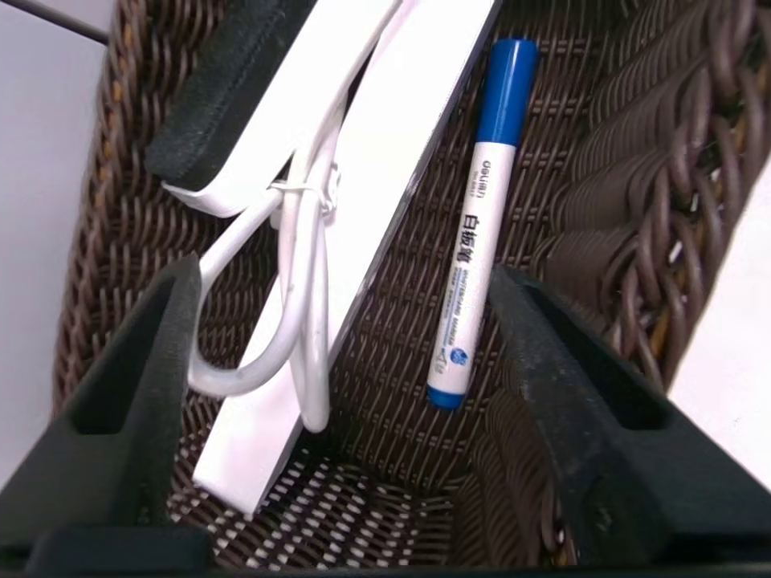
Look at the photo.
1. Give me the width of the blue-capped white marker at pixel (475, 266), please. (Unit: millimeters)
Something like 16 mm.
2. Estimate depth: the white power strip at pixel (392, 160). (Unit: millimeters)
Around 176 mm.
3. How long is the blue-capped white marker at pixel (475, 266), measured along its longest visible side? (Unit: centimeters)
I'd guess 15.4 cm.
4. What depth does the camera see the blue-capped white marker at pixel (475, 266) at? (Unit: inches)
8.5 in from the camera.
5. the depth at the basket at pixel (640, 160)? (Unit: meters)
Roughly 0.130 m from the viewpoint.
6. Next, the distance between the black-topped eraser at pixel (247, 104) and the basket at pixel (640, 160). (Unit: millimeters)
Somewhere around 116 mm.
